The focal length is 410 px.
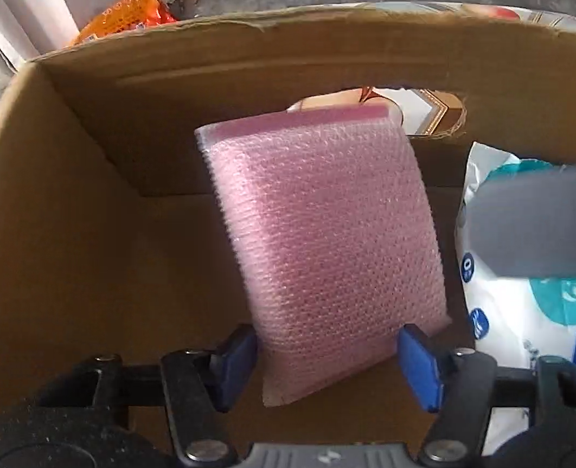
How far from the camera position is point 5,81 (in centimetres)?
111.1

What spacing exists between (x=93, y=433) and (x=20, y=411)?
19 millimetres

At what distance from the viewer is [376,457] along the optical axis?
0.193ft

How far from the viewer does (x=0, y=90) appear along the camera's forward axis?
1.136 metres

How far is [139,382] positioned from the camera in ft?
0.291

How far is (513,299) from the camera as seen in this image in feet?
0.461

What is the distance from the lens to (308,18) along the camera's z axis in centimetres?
12.8

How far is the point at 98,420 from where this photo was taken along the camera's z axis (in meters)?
0.068

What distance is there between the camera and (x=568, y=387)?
71 millimetres

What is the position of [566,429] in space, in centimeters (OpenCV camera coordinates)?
(5.0, 3.6, 5.5)

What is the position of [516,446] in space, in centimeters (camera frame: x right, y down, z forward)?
(3.9, 3.7, 5.6)

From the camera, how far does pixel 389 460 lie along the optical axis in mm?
58

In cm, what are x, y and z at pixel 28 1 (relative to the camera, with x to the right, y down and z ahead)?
(-84.0, -72.0, 93.2)
